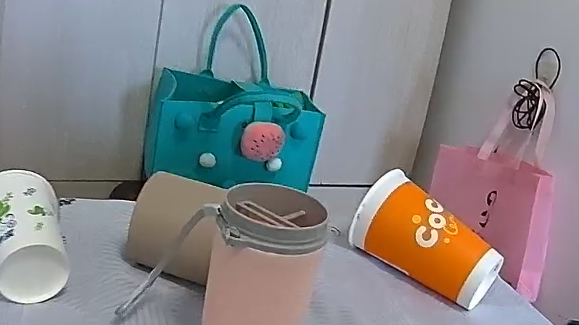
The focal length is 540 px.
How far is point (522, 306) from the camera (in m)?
0.478
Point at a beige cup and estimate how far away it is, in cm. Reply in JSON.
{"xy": [171, 230], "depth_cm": 38.8}
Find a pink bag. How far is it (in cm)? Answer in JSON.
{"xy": [498, 212], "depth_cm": 95.6}
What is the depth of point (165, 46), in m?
0.969
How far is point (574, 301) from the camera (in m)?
0.835
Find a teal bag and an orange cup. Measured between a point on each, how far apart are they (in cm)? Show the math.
Teal bag: pixel (233, 132), depth ≈ 87.6 cm
Orange cup: pixel (429, 241), depth ≈ 45.3 cm
Difference in the image plane ≈ 23.7 cm
Depth difference = 87.6 - 45.3 = 42.3 cm
Straight-line distance = sqrt(difference in the image plane^2 + depth difference^2) = sqrt(23.7^2 + 42.3^2) = 48.5 cm
